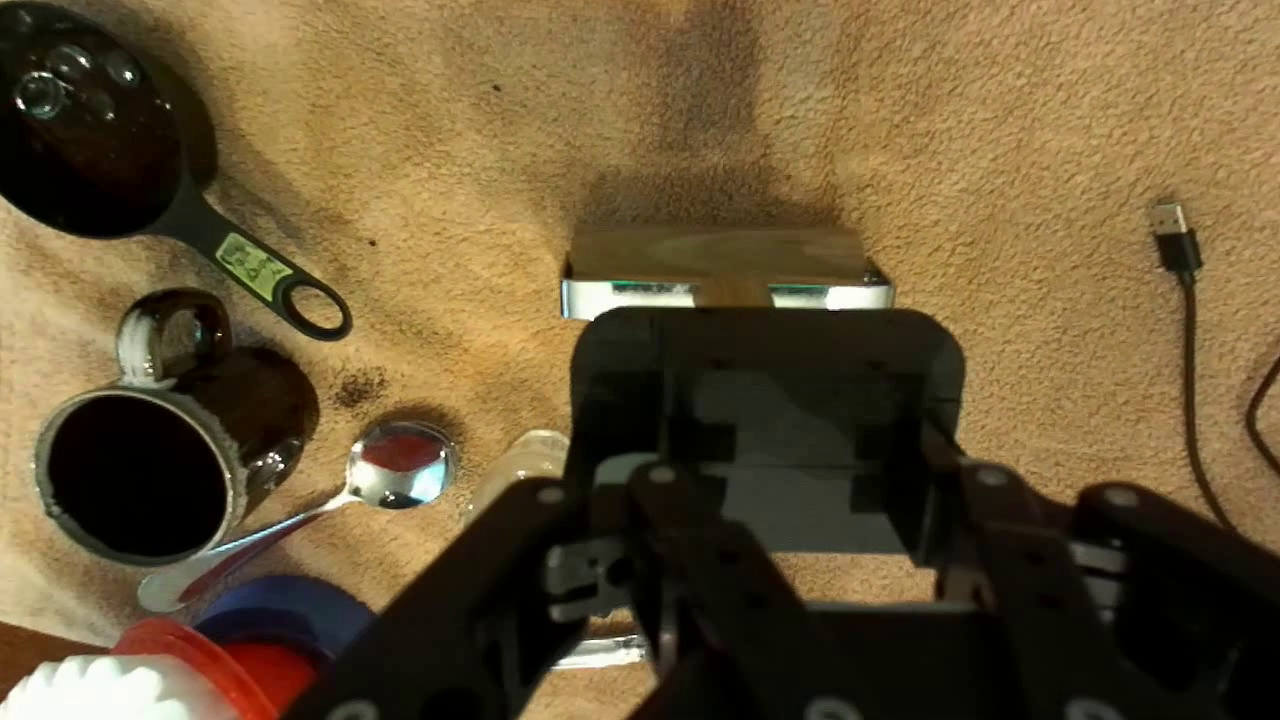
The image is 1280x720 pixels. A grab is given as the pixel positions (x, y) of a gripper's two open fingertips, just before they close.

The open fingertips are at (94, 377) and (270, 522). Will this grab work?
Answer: Yes

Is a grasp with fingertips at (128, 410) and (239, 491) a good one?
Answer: No

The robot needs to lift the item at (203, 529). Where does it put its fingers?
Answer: [[109, 360], [255, 531]]

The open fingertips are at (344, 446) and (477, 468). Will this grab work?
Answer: No

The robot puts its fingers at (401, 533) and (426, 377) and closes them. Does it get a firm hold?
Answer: Yes

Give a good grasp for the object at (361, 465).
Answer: [[404, 516], [418, 396]]

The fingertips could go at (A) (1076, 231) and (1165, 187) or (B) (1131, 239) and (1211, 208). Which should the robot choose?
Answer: B

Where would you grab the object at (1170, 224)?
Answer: [[1129, 271], [1224, 239]]

